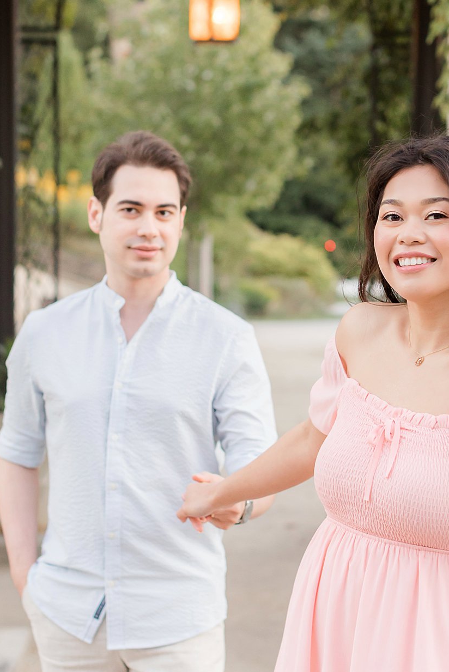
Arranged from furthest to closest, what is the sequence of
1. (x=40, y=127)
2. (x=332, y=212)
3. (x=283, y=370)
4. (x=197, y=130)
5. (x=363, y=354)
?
(x=332, y=212), (x=197, y=130), (x=283, y=370), (x=40, y=127), (x=363, y=354)

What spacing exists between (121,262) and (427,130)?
12.5 ft

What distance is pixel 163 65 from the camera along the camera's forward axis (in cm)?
1800

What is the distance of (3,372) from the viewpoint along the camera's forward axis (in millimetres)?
7026

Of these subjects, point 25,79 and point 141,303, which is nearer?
point 141,303

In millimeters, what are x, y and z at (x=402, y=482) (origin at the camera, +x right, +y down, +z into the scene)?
(284, 234, 1823)

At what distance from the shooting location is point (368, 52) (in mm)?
7603

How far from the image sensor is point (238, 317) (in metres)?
2.48

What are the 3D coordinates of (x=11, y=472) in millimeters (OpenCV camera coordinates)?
(-493, 317, 2643)

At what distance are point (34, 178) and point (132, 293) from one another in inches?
225

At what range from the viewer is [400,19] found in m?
7.40

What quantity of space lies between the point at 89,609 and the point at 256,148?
52.8 feet

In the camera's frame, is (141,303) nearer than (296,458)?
No

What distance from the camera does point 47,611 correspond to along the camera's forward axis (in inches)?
96.3

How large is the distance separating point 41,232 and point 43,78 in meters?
1.09

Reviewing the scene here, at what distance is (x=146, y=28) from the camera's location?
62.4 ft

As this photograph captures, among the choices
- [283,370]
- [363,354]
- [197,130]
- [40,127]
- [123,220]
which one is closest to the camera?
[363,354]

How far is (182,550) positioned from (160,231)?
27.5 inches

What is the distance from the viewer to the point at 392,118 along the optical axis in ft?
25.0

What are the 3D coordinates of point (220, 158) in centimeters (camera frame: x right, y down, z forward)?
(-6, -283, 1808)

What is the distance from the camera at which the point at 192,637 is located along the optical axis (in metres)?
2.43

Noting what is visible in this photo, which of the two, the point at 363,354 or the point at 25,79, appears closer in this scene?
the point at 363,354

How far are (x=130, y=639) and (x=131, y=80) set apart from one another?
1675 centimetres
